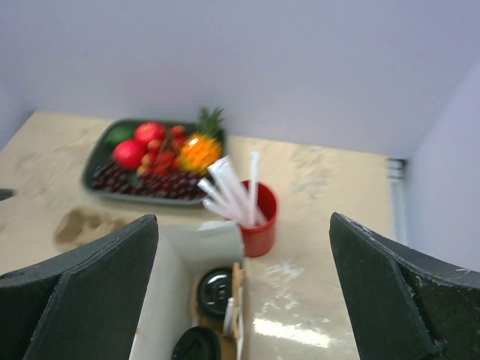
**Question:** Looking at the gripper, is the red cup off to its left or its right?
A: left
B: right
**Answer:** B

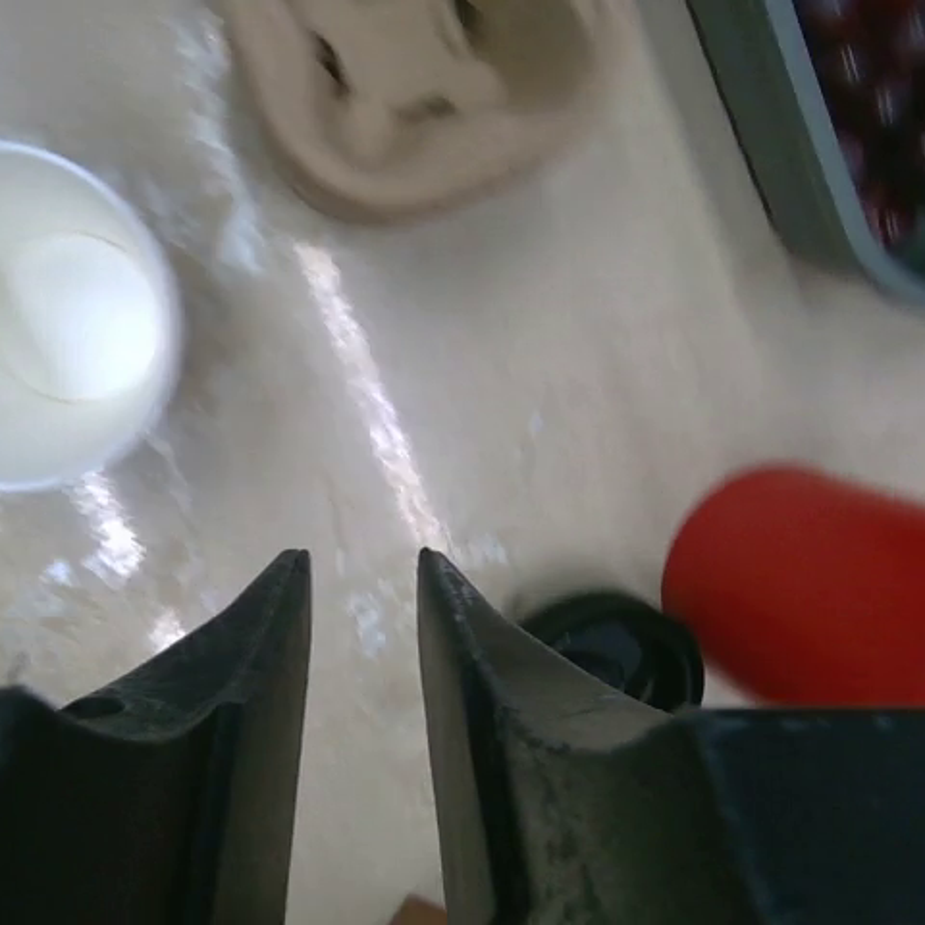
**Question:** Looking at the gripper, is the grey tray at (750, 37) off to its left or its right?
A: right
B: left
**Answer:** A

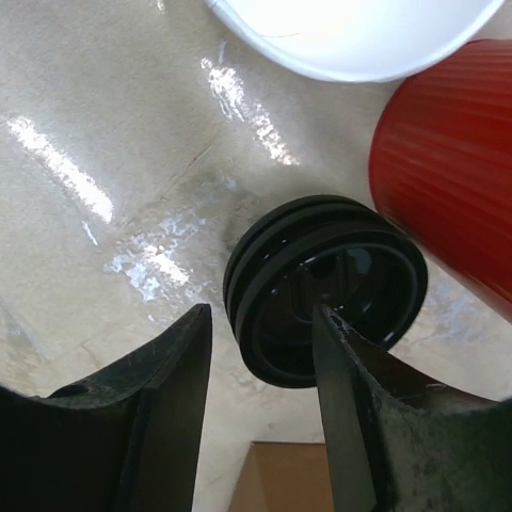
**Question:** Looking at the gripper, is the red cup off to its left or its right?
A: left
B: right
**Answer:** B

